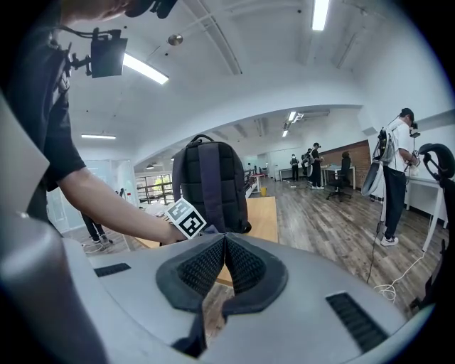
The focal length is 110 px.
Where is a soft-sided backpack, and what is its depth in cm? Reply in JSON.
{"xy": [207, 170], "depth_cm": 39.6}
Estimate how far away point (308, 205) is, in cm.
220.9
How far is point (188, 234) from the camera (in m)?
0.245
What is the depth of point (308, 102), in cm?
158.9
